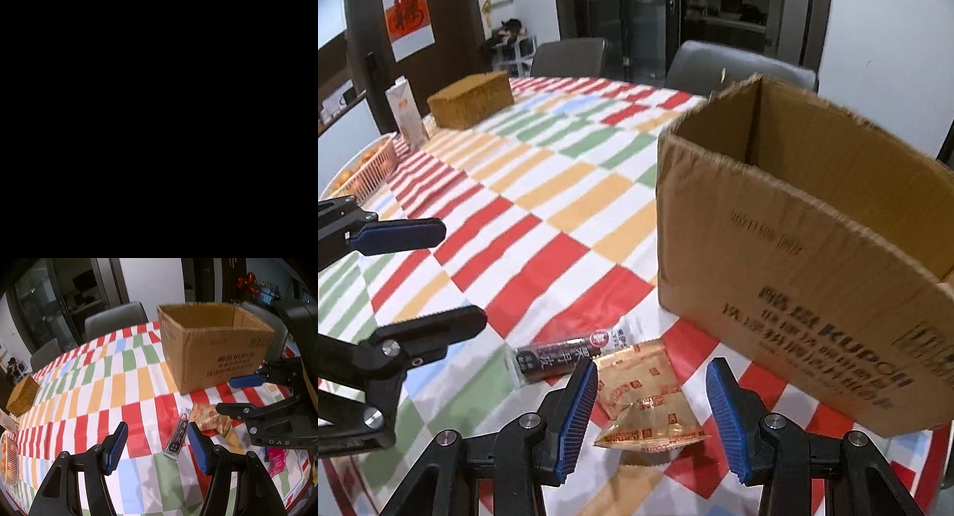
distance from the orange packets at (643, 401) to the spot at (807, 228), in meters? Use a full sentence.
The real-world distance between the orange packets at (643, 401) and the spot at (807, 228) is approximately 0.124 meters.

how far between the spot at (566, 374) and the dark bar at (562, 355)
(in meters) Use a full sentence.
The spot at (566, 374) and the dark bar at (562, 355) are 0.018 meters apart.

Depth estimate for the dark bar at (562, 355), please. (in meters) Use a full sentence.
The dark bar at (562, 355) appears at a camera distance of 0.194 meters.

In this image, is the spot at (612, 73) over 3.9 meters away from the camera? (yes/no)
no

